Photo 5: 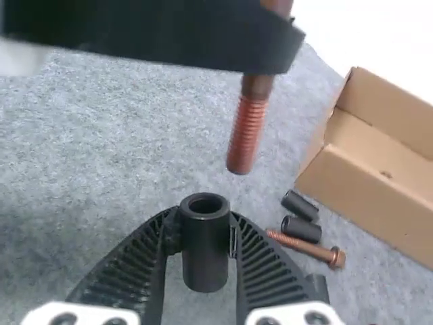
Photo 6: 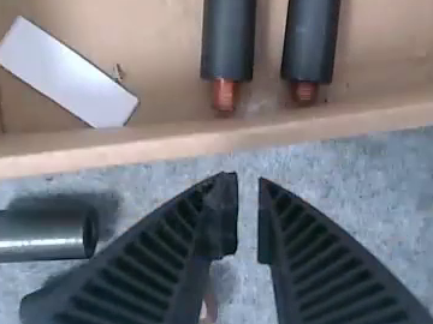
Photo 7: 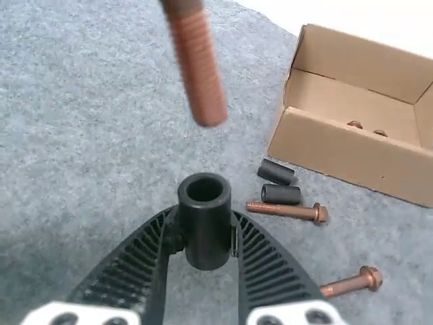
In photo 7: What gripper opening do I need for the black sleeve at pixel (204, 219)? Just about 20 mm.
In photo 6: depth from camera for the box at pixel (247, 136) About 129 mm from the camera.
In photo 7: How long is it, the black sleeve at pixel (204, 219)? Probably 42 mm.
